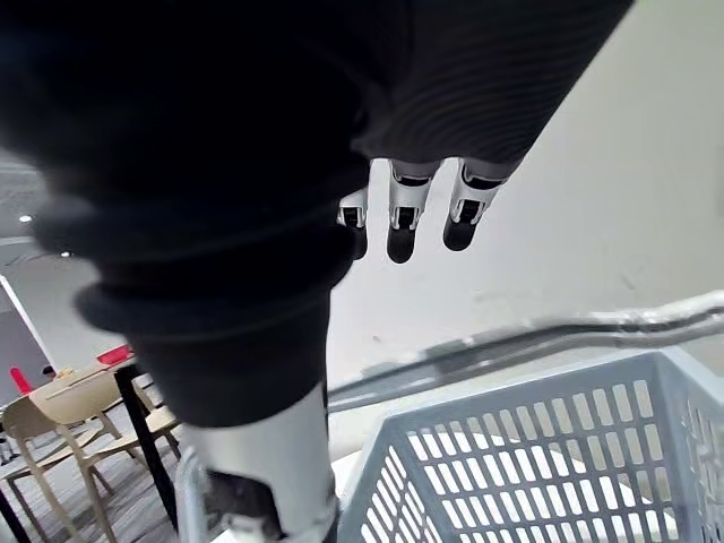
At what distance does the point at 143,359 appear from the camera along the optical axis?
6.7 cm

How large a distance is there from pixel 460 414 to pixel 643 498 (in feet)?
0.50

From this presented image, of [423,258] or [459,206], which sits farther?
[423,258]

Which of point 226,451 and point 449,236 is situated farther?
point 449,236

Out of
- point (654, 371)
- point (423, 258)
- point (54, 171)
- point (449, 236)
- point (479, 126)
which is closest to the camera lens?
point (54, 171)

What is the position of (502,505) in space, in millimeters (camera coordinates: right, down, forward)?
(132, 194, 300)

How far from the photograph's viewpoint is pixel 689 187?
1.135 ft

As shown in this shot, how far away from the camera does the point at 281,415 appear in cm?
7.7

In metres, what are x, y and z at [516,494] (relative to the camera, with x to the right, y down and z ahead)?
(0.151, 0.194, 0.314)

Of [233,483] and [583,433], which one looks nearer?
[233,483]

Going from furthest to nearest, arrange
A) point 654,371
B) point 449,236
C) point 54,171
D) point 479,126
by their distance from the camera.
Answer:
point 654,371 > point 449,236 > point 479,126 > point 54,171

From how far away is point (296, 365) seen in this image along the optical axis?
0.07 metres

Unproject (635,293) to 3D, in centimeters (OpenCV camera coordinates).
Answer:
(32.8, 1.0, 39.5)

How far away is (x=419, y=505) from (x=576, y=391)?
17.5 centimetres

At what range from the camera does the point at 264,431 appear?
0.08 m

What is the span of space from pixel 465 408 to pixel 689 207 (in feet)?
1.04

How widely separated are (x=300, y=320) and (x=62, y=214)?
4.2cm

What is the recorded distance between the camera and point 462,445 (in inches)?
12.46

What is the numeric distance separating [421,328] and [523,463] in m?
0.24

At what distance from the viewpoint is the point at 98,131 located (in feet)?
0.15

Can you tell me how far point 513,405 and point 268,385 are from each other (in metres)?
0.27

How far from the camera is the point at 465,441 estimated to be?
31.6cm

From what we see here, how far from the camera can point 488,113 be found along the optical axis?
0.07 metres
